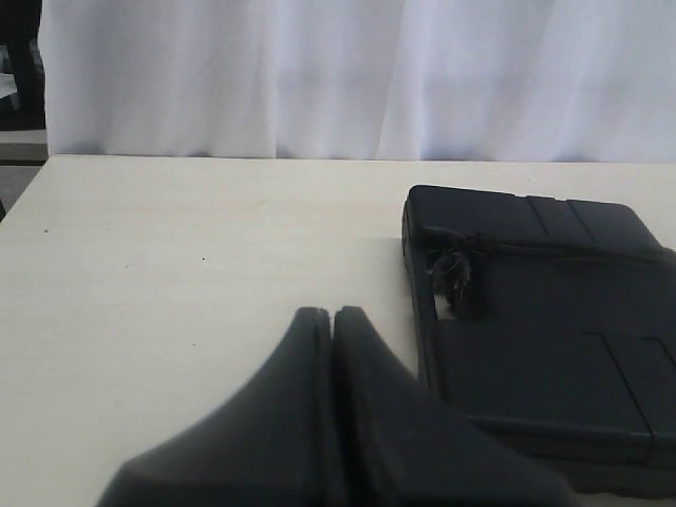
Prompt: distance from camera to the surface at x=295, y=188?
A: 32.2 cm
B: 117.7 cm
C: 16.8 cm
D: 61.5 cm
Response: D

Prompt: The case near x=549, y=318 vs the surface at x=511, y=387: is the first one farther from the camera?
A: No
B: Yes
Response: B

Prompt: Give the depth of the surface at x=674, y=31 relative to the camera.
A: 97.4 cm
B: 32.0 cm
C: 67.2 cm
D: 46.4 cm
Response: C

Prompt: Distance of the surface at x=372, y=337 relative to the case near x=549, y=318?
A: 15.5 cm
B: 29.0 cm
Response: B

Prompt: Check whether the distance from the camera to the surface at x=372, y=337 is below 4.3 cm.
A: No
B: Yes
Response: A

